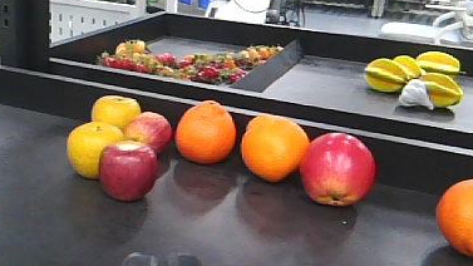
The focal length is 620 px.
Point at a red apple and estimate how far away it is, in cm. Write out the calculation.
Location: (338, 166)
Endpoints: (300, 169), (375, 169)
Size in pixels = 375 - 300 = 75 px
Real size ~ 9.6 cm
Distance = focal length * real size / size in pixels = 620 * 9.6 / 75 = 79.4 cm
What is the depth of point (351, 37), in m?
1.67
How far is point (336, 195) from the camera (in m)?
0.81
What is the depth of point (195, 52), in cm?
171.5
